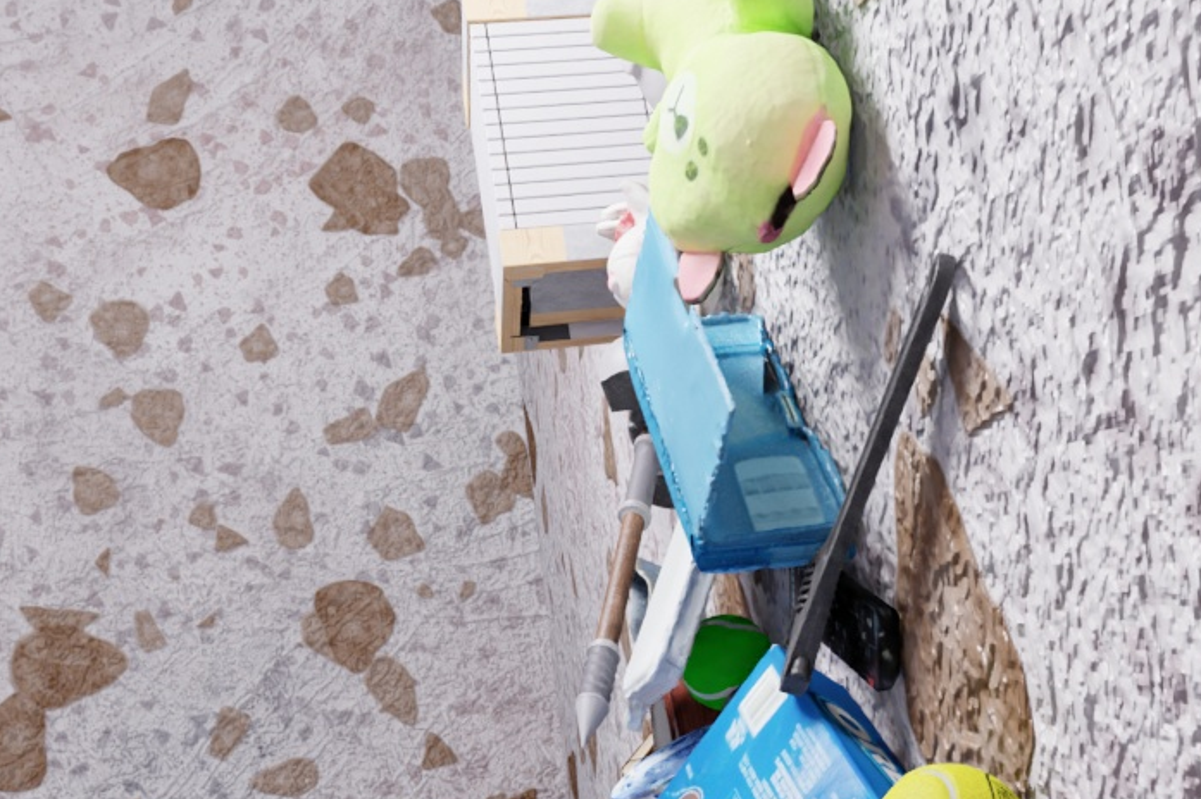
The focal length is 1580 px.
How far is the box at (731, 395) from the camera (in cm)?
88.3
